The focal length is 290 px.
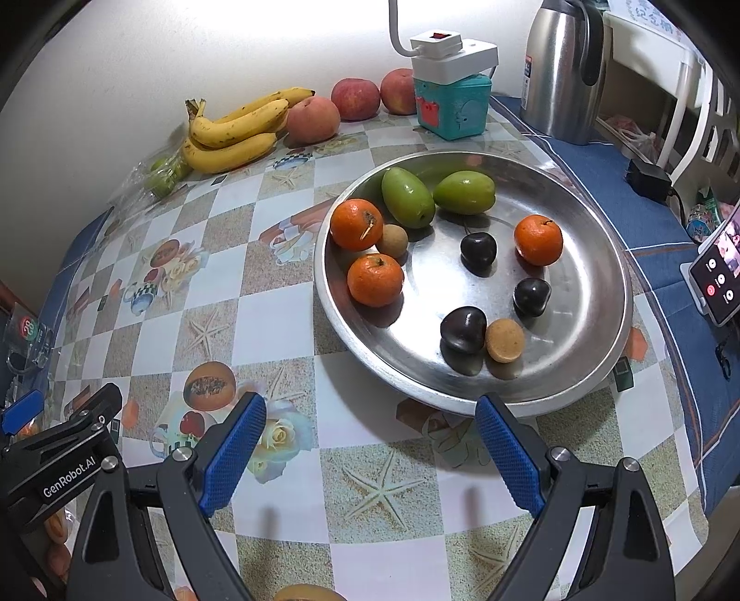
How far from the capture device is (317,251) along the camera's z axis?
188 millimetres

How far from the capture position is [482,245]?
0.187 m

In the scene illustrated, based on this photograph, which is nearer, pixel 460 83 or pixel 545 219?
pixel 545 219

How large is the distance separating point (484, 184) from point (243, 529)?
0.311m

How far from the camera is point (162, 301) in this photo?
242mm

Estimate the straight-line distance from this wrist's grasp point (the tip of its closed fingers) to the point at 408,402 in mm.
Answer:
45

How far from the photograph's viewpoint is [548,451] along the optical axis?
0.066m

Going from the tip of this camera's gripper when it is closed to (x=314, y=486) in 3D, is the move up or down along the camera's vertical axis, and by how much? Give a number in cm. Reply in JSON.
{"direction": "down", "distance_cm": 6.5}

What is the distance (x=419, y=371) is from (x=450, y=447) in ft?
0.162

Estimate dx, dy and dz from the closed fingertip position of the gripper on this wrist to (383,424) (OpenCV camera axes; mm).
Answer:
(8, 27, 31)

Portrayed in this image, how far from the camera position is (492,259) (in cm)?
19.0

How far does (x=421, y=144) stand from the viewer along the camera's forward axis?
0.294 m

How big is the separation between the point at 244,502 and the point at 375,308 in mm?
161

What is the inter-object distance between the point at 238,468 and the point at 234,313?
161 millimetres

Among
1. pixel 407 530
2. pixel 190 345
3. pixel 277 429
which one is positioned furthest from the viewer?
pixel 190 345

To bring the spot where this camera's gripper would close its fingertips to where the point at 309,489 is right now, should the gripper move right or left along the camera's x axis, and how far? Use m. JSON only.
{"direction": "left", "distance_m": 0.037}

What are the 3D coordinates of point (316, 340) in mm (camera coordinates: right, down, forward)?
(-36, 16, 193)

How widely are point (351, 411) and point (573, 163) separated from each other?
1.273 feet

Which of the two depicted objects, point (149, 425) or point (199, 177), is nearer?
point (149, 425)

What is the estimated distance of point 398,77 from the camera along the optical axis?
0.986 ft

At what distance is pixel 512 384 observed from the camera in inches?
6.08

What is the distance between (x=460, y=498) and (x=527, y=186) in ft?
0.847

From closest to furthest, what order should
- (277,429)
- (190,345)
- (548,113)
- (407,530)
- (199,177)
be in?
(407,530) < (277,429) < (190,345) < (548,113) < (199,177)

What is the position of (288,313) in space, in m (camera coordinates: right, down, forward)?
(-0.060, -0.004, 0.208)

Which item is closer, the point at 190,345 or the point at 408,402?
the point at 408,402

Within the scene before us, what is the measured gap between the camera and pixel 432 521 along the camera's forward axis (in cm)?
12.9

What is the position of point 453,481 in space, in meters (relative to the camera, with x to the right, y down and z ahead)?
(0.049, 0.094, 0.138)
